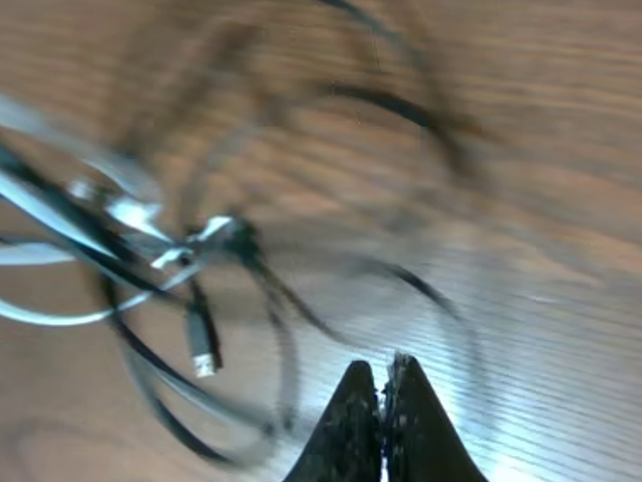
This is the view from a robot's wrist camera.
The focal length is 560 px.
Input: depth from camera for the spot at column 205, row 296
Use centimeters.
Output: Approx. 35.5cm
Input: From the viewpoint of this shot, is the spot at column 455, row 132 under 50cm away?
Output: Yes
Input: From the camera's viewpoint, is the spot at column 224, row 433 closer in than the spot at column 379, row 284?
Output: No
